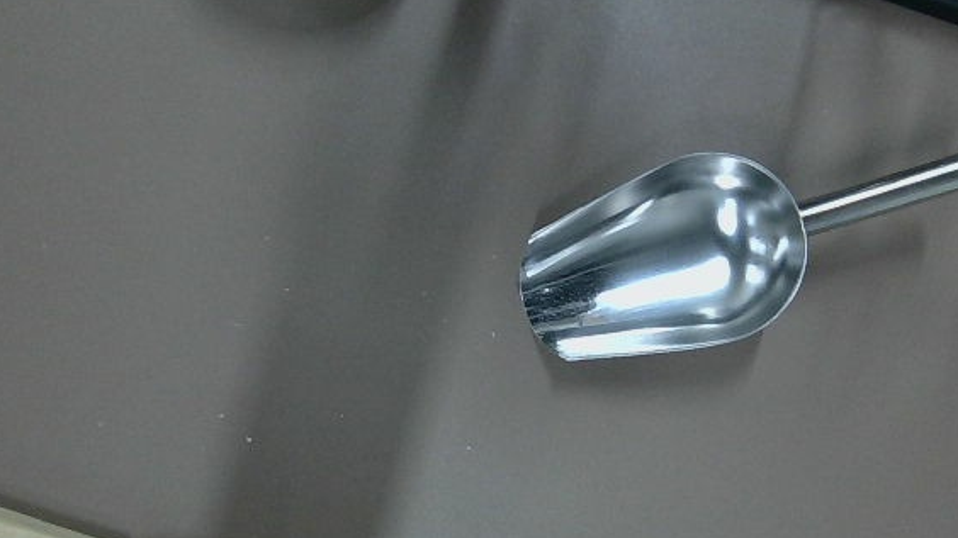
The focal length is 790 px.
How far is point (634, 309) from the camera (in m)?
0.411
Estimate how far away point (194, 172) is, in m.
0.428
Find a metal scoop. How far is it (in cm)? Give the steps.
Location: (681, 260)
Edges: (713, 153), (788, 302)
Size in pixels = √((788 - 713)² + (302 - 153)²) = 167 px
Actual size ≈ 8.4 cm
Depth = focal length · actual size / size in pixels = 790 · 8.4 / 167 = 39.7 cm
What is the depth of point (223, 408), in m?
0.421
